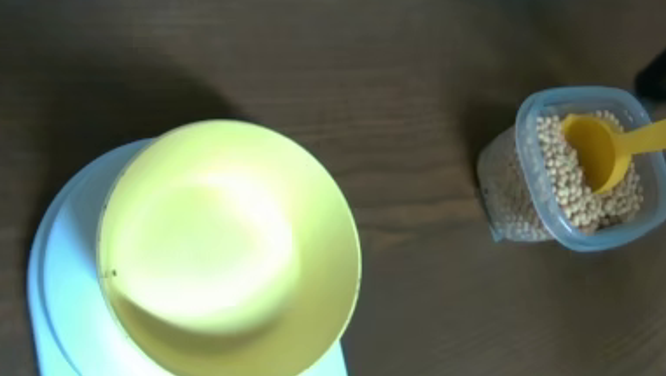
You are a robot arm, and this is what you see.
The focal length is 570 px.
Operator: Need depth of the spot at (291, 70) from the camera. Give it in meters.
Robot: 0.392 m
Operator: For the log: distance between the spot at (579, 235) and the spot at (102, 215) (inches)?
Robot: 12.0 in
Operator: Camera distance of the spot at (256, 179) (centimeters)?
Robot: 28.1 cm
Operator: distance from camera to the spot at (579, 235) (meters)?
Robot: 0.381 m
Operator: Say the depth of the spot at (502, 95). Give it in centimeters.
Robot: 49.8 cm
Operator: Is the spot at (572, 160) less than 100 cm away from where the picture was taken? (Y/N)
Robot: Y
